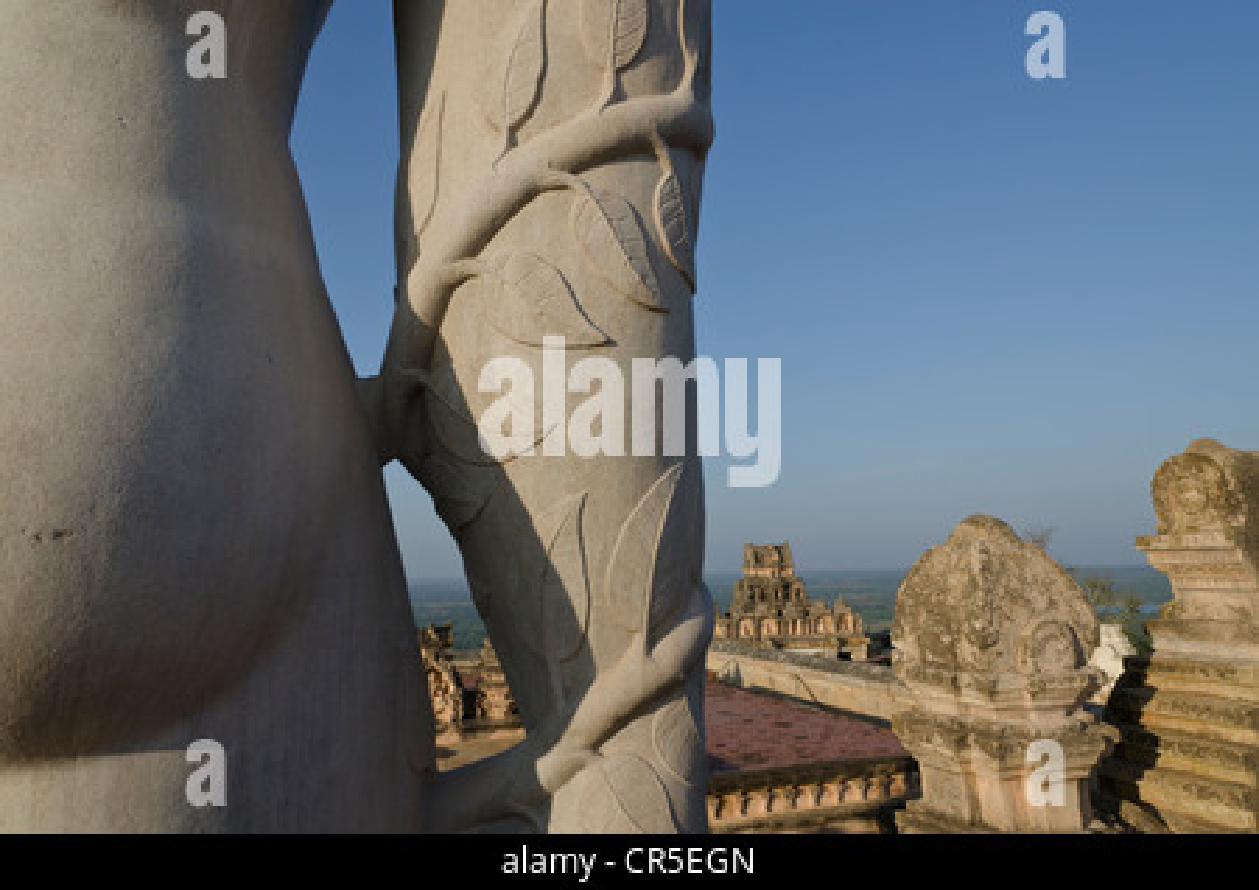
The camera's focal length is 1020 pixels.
Distance of the carved leaf at [656, 555] from camera < 2 metres? Yes or no?
No

Is pixel [1, 286] in excess of 2.2 metres from the lens? Yes or no?
Yes

Next, the distance between pixel [656, 463] and the carved leaf at [656, 555]. Measure in meters. Round it. Number only.
0.4

Give the depth of pixel [367, 625] relative to the camera. Measure in meters. Round it. Number only.
3.9

